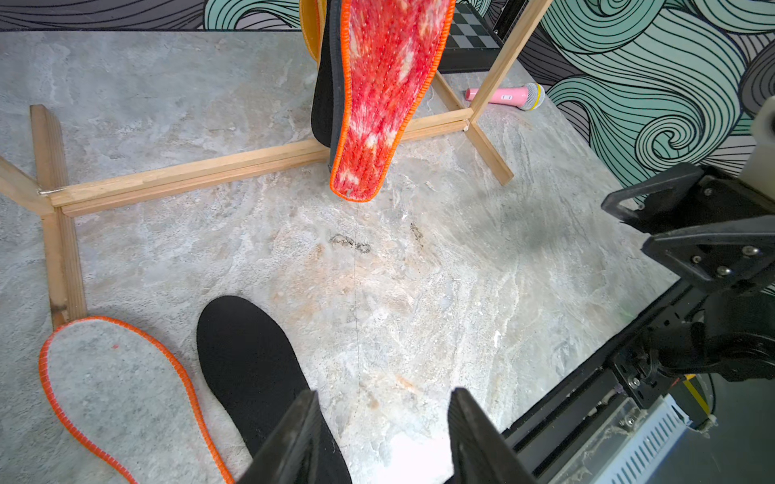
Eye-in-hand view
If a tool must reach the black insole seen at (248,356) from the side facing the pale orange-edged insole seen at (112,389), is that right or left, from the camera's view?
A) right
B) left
B
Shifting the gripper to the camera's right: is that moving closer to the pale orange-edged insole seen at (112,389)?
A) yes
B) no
B
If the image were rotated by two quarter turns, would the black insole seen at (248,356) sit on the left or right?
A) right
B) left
A
